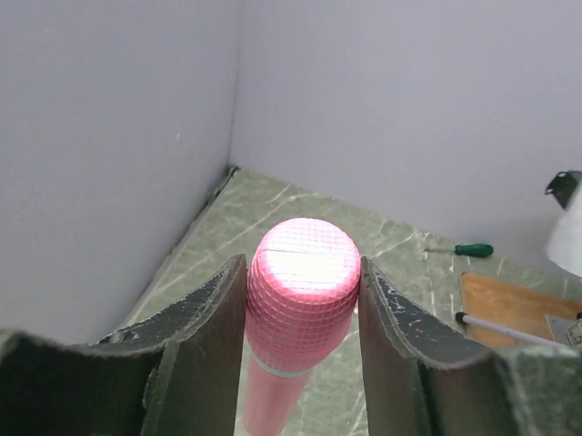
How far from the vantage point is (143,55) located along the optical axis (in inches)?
18.06

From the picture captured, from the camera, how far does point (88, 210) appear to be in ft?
1.509

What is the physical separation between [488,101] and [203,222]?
1.853ft

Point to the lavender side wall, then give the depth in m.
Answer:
(75,135), 0.398 m

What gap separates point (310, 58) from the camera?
714 millimetres

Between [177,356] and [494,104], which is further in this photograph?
[494,104]

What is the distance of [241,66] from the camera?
767 mm

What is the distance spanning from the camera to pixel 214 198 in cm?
82.7

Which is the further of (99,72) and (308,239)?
(99,72)

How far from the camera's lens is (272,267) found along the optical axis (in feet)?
0.423

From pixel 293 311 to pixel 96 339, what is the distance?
21.12 inches

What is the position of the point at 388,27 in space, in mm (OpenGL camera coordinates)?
(164, 318, -642)

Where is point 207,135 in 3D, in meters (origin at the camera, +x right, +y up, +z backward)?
(-0.150, 0.151, -0.734)

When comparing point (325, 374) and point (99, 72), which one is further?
point (325, 374)

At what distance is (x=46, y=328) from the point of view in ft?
1.498

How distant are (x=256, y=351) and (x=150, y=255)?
1.825ft

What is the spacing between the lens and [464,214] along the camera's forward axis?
2.650 feet

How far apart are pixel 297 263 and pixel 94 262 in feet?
1.475

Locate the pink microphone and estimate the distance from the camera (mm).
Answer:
[305, 259], 132 mm
